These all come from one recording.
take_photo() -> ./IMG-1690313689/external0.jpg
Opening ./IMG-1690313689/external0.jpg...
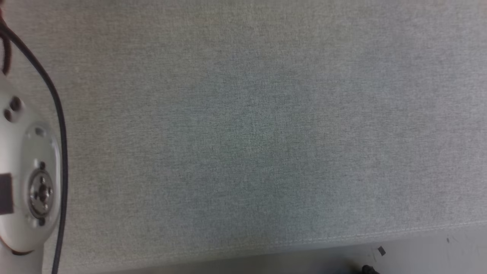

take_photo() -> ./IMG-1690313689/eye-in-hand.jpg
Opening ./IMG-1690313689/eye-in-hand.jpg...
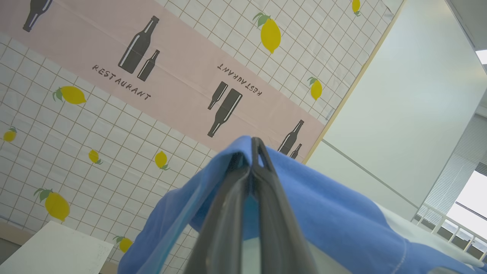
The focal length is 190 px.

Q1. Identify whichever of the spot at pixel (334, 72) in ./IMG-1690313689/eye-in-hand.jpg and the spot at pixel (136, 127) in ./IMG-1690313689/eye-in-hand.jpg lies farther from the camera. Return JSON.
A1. {"answer": "spot at pixel (334, 72) in ./IMG-1690313689/eye-in-hand.jpg"}

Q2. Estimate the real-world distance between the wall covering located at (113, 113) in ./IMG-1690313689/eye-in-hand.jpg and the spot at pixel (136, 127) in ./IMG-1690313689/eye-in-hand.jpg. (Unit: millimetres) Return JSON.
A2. {"answer_mm": 76}

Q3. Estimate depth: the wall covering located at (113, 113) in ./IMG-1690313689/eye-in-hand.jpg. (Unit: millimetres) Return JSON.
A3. {"answer_mm": 563}

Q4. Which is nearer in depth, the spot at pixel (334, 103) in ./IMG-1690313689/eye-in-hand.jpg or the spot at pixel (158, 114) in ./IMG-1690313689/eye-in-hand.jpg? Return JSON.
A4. {"answer": "spot at pixel (158, 114) in ./IMG-1690313689/eye-in-hand.jpg"}

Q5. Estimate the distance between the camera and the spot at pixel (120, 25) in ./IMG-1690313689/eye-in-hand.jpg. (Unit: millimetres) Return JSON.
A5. {"answer_mm": 506}

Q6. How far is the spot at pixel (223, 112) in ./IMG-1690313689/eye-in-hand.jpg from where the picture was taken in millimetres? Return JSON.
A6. {"answer_mm": 624}

